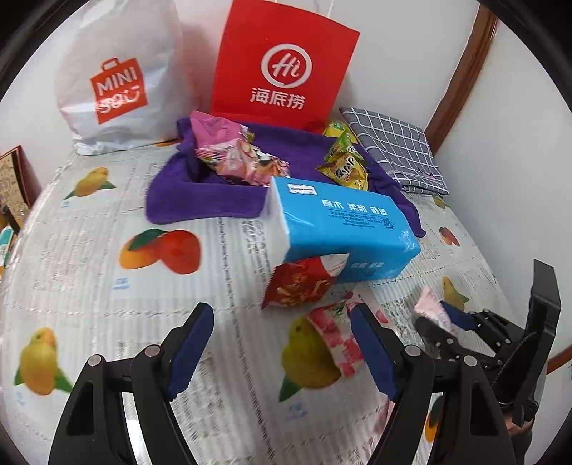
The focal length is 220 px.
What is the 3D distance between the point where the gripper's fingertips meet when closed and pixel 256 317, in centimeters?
5.0

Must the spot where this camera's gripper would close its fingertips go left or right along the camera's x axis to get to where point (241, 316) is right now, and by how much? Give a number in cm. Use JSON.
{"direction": "left", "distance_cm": 3.2}

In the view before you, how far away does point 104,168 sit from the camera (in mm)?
231

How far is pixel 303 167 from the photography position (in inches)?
13.35

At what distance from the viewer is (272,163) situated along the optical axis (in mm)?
229

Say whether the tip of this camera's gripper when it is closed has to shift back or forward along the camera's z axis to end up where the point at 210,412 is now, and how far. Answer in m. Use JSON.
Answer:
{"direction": "back", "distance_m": 0.019}

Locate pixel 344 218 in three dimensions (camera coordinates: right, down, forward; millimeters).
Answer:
(54, -26, 184)

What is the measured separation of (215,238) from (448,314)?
26.7 cm

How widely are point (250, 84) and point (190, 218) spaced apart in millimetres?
254

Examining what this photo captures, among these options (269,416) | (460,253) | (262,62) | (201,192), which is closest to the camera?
(269,416)

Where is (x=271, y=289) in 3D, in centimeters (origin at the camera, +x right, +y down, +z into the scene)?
(-0.8, 3.0, 15.7)

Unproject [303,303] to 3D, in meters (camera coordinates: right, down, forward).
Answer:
(0.019, 0.048, 0.190)

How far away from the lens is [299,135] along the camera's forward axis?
374 mm

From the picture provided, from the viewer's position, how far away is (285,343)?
0.162 m

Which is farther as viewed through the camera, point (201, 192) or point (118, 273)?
point (201, 192)

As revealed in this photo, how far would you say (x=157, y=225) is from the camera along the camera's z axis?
0.650 feet

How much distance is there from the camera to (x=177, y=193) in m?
0.193

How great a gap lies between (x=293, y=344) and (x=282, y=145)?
1.100 feet

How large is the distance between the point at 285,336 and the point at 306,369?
0.105ft

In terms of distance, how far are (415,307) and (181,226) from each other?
9.90 inches

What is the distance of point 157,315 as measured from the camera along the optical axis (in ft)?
0.481

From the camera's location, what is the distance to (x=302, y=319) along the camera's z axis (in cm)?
17.9

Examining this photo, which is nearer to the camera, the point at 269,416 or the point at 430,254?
the point at 269,416

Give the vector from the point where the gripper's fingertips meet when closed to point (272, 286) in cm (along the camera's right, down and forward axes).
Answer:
(-0.7, -0.8, 2.4)

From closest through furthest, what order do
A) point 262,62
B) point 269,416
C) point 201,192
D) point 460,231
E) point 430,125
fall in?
point 269,416, point 201,192, point 262,62, point 460,231, point 430,125

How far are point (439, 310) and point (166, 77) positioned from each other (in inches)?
18.05

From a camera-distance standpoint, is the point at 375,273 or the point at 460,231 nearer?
the point at 375,273
